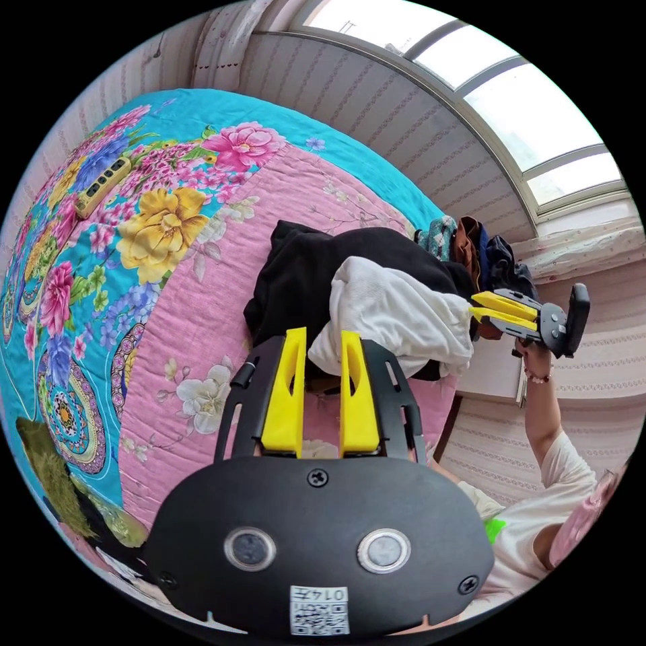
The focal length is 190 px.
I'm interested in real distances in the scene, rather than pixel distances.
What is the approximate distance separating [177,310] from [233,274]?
13.1cm

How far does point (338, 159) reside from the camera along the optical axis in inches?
18.32

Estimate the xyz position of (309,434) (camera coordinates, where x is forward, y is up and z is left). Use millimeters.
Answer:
(375, -229, 33)

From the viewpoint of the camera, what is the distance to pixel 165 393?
0.888 feet

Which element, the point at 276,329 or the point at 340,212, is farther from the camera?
the point at 340,212

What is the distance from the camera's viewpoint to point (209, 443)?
29.1 centimetres

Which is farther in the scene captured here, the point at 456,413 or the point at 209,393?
the point at 456,413

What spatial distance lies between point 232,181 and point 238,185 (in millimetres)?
23

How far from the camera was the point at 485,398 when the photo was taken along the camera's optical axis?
1103 mm

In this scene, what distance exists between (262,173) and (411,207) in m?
0.518

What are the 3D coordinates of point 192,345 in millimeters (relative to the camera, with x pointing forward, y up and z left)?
(301, -31, 246)

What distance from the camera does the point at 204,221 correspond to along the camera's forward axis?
32.3 cm

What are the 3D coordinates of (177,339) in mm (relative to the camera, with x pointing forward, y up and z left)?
(290, -19, 276)

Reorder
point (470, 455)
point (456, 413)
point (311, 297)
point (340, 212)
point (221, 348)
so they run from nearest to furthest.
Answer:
point (311, 297), point (221, 348), point (340, 212), point (470, 455), point (456, 413)

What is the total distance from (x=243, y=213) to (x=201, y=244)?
0.119m

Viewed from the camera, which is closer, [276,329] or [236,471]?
[236,471]

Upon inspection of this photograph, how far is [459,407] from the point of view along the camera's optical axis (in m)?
1.392

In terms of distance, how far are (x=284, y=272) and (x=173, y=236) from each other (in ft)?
0.910

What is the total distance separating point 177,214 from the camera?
0.294 m

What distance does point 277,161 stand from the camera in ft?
1.295

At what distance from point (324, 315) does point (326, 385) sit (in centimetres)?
11.7

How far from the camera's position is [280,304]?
0.932ft

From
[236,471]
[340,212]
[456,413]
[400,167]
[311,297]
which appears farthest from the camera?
[456,413]
